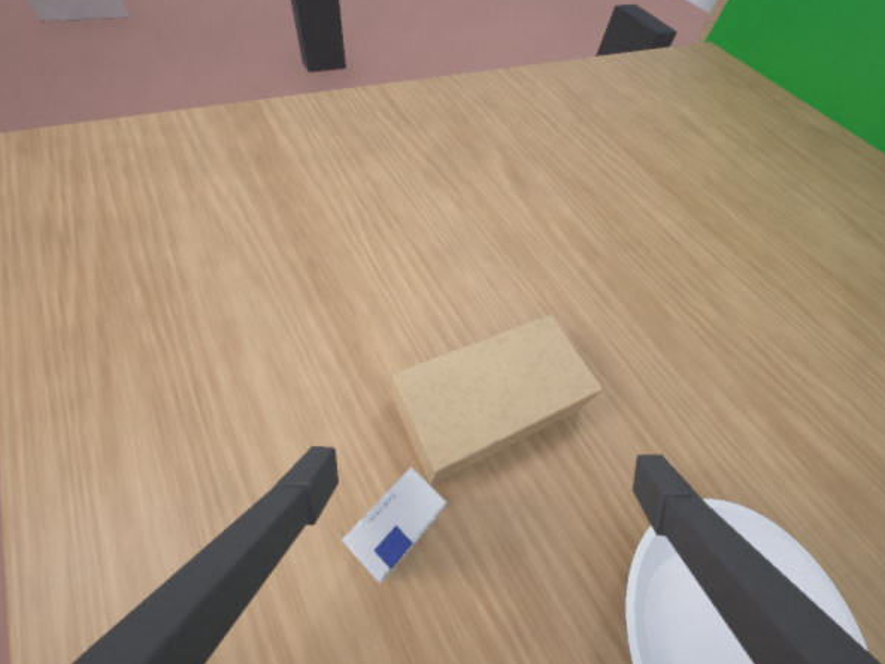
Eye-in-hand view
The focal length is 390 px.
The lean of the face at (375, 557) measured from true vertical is 90°.
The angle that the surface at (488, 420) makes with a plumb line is 90°.
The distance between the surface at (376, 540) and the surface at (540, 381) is 125mm.
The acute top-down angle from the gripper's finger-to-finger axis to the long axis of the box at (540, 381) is 29°.
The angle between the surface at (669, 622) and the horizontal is 0°.
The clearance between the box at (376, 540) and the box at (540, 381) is 13mm.
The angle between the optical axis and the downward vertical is 32°.
